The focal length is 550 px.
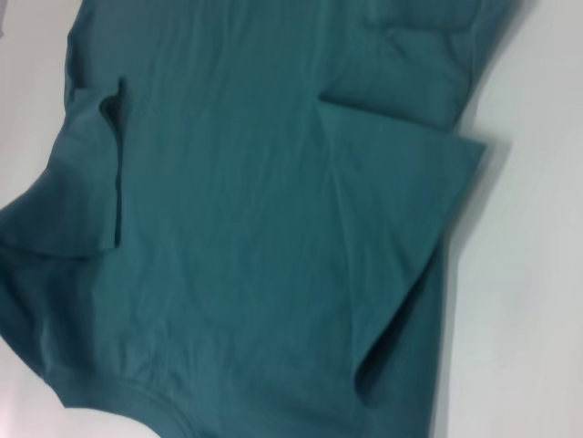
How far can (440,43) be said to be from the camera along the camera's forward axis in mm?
322

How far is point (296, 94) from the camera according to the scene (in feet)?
1.292

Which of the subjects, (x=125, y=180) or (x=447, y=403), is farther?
(x=125, y=180)

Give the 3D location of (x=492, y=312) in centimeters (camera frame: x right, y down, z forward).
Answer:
(9.6, 4.5, 27.3)

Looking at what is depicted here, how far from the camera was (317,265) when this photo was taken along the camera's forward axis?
0.345 metres

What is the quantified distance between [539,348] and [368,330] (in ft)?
0.287

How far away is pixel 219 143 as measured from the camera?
43.9cm

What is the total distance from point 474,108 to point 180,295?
0.829 ft

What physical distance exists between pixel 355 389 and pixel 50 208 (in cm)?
38.9

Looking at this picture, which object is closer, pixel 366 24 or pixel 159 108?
pixel 366 24

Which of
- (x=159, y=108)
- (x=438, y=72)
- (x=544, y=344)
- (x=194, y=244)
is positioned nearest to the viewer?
(x=544, y=344)

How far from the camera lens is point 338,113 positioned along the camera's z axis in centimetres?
35.9

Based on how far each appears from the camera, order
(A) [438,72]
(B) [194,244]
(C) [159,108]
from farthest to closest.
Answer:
(C) [159,108] > (B) [194,244] > (A) [438,72]

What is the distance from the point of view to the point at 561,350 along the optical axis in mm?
249

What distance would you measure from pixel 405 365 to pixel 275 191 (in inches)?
6.00

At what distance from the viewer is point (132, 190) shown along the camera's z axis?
1.649ft

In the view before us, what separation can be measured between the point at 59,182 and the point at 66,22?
0.770ft

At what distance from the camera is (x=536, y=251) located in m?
0.265

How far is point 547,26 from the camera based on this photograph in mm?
287

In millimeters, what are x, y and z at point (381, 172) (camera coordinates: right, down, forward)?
(49, -29, 323)

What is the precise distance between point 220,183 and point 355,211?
135 millimetres

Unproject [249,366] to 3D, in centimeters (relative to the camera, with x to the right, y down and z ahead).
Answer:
(-3.2, 9.6, 36.4)
